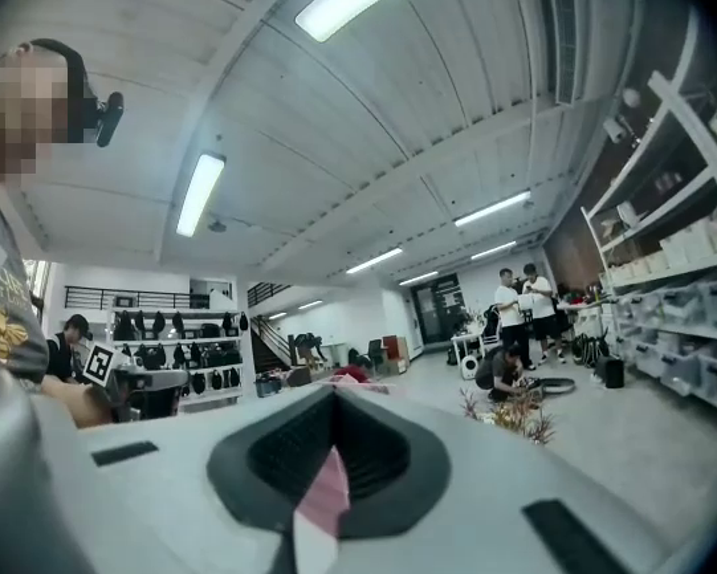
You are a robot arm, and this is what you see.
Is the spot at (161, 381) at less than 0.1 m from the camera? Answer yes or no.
no
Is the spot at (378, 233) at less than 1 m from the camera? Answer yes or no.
no
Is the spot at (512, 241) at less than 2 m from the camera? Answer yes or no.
no
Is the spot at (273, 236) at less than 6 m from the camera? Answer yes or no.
yes
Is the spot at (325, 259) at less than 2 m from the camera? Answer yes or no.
no
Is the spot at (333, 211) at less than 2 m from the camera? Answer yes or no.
no
